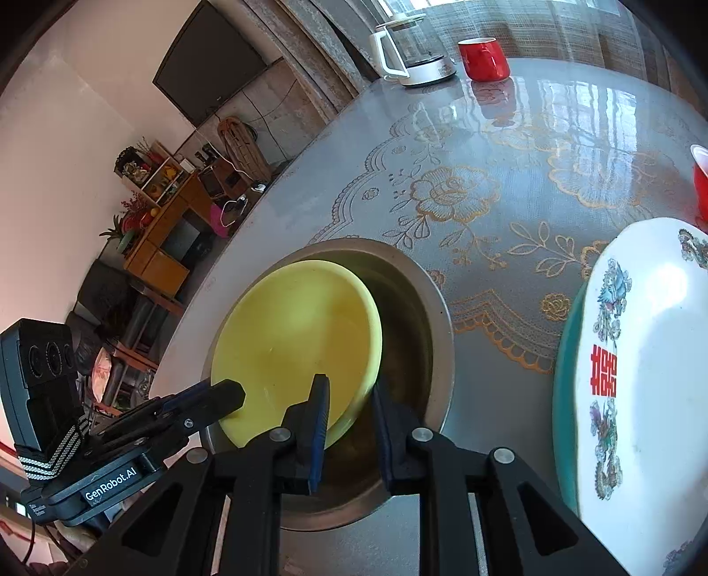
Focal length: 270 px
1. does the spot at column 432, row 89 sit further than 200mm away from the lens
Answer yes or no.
Yes
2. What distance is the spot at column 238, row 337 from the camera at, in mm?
175
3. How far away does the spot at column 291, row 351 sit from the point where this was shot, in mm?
177
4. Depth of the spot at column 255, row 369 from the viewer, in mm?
174
